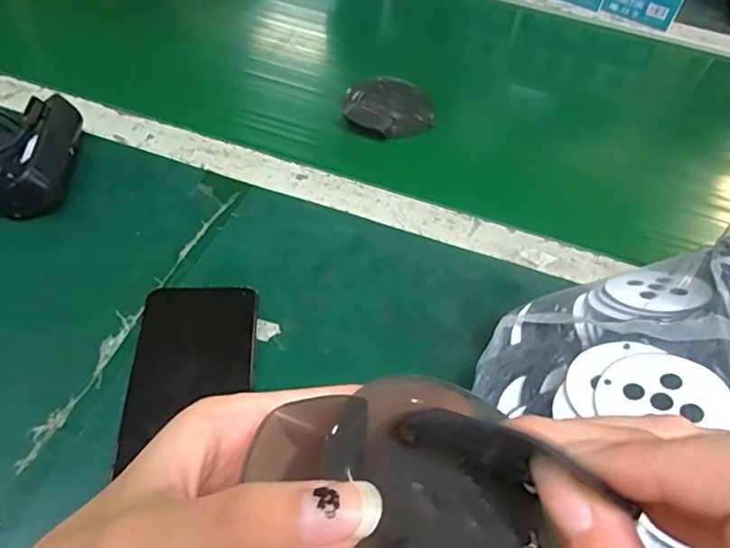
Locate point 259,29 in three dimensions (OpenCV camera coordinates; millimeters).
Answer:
(-187, -435, 975)

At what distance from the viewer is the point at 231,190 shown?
44.4 cm

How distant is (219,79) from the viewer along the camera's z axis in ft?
3.309

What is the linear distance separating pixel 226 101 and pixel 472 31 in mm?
489

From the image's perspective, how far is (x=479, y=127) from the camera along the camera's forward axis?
894mm

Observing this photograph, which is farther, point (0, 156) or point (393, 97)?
point (393, 97)

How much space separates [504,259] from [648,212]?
2.037 feet

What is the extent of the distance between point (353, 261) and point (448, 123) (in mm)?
566

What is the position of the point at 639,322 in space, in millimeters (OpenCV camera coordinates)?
(165, 29, 329)

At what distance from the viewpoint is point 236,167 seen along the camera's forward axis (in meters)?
0.462

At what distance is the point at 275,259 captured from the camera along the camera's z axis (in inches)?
15.90

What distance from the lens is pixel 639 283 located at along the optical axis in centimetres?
37.1

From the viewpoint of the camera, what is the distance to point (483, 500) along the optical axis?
15.4 cm

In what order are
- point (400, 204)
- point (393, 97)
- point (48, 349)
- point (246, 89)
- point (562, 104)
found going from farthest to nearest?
1. point (246, 89)
2. point (562, 104)
3. point (393, 97)
4. point (400, 204)
5. point (48, 349)

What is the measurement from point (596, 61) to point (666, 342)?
0.553 meters

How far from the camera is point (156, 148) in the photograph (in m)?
0.469

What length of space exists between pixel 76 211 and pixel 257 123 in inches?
25.80

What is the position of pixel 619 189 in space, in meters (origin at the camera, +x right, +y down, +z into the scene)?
(0.426, -0.142, 0.917)

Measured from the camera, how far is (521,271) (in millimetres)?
417

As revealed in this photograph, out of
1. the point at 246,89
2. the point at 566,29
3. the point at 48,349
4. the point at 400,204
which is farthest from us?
the point at 246,89

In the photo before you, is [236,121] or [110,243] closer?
[110,243]

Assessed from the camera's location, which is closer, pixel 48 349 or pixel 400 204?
pixel 48 349

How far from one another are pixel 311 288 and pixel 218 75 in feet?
2.473
